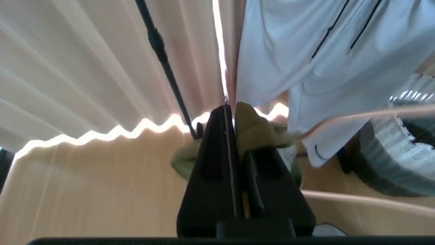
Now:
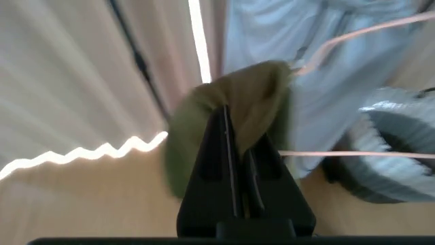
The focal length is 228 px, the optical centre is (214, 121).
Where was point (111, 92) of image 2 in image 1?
[125, 74]
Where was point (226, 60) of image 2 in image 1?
[244, 42]
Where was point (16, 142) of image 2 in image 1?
[34, 122]
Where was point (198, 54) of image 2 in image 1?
[214, 35]
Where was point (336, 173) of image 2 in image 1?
[353, 163]
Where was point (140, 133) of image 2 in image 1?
[152, 115]
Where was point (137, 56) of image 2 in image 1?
[153, 35]
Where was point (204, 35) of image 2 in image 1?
[222, 14]
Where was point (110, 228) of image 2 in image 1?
[123, 208]
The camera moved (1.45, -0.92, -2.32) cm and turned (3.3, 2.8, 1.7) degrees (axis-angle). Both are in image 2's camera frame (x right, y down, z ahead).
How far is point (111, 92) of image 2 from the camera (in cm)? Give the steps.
In image 1: (125, 74)
Lens distortion: small
With the camera's turn undone = (125, 74) rotated by (-3.3, -2.8, -1.7) degrees = (112, 90)
Shift in y = 90 - 92 = -2 px, too small to triangulate
Depth by eye ≈ 93.2 cm
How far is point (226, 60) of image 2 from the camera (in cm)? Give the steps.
In image 1: (244, 42)
Lens distortion: small
With the camera's turn undone = (244, 42) rotated by (-3.3, -2.8, -1.7) degrees = (230, 56)
Shift in x = 230 - 226 = 4 px, too small to triangulate
Depth by eye ≈ 82.5 cm
